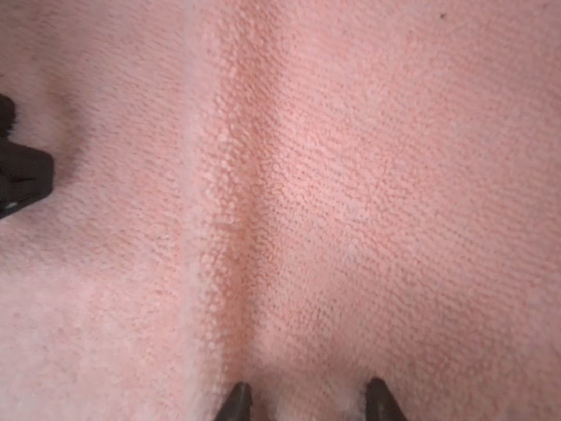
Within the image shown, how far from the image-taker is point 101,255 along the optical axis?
0.123 metres

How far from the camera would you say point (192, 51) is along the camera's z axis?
0.114 m

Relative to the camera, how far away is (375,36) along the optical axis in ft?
0.324

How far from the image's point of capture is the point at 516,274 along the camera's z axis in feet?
0.279

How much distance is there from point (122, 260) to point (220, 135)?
0.053 metres

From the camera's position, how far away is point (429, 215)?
92 mm

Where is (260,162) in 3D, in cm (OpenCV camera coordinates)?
(-0.6, -1.4, 10.6)

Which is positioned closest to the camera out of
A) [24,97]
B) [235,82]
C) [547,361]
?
[547,361]

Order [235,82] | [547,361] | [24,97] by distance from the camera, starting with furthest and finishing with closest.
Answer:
1. [24,97]
2. [235,82]
3. [547,361]

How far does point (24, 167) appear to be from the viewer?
0.109 m

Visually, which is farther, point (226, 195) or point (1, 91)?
point (1, 91)

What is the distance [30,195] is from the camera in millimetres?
115

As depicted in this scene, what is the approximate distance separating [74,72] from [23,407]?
0.115 m

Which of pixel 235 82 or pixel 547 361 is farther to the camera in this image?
pixel 235 82

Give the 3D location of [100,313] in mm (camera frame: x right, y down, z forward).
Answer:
(-60, 33, 122)

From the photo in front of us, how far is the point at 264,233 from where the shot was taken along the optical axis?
10.4 cm

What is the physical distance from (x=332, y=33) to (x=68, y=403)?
0.145 metres

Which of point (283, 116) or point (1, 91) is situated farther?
point (1, 91)

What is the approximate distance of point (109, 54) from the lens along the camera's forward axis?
128 millimetres

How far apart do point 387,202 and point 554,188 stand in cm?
4.3

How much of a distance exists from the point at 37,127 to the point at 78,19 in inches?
1.61

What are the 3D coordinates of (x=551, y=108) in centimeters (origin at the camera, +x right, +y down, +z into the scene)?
(7.2, -2.5, 8.4)

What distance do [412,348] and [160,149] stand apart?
0.322 ft
